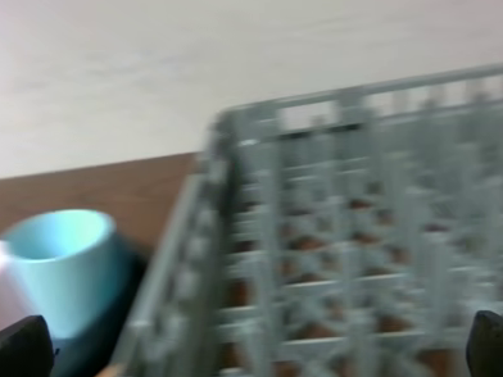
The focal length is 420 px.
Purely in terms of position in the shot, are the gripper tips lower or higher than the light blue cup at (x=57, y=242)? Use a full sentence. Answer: The gripper tips are lower in the shot.
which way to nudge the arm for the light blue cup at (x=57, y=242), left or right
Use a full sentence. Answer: In the photo, the light blue cup at (x=57, y=242) is found to the left of the gripper.
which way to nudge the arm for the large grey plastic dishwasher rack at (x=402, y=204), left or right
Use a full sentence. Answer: In the photo, the large grey plastic dishwasher rack at (x=402, y=204) is found to the right of the gripper.
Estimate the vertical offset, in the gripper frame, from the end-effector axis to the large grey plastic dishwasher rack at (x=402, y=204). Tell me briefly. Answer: Move the gripper 9.5 cm down.
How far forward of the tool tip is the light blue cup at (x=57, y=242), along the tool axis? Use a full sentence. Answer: The forward distance from the fingertips along the approach axis to the light blue cup at (x=57, y=242) is 21.4 cm.
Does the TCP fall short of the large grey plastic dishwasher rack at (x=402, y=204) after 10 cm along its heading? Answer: Yes.
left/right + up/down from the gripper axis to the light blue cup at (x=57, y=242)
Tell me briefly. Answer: You'd move 16.2 cm left and 10.1 cm down.
